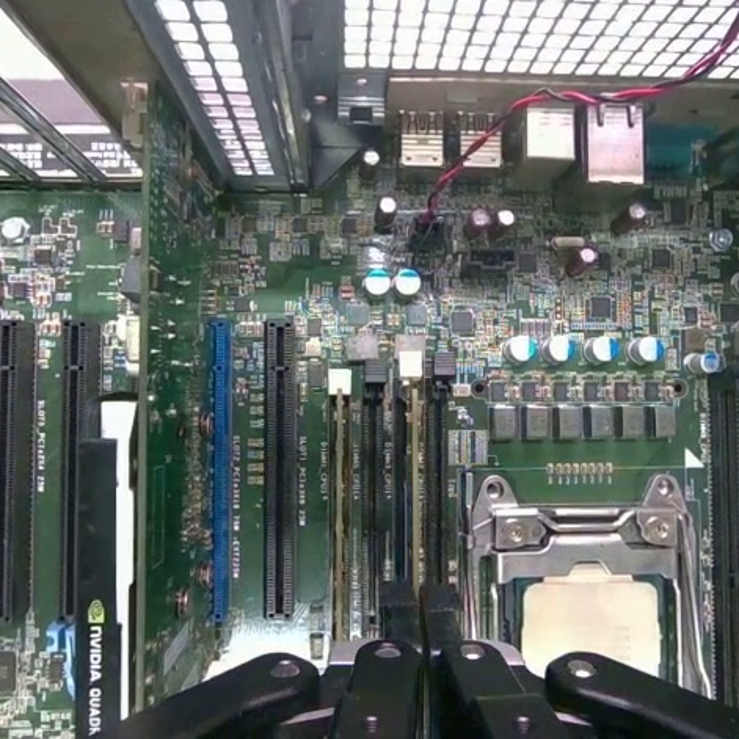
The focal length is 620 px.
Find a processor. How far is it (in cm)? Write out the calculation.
Position in the image: (590, 614)
Opposite edges: (522, 619), (657, 617)
Span in the image = sqrt((657 - 522)**2 + (619 - 617)**2) = 135 px
Real span ~ 4.2 cm
Distance = focal length * real span / span in the image = 620 * 4.2 / 135 = 19.3 cm
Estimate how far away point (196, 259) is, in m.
0.162
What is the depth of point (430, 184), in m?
0.199
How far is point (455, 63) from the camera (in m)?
0.161
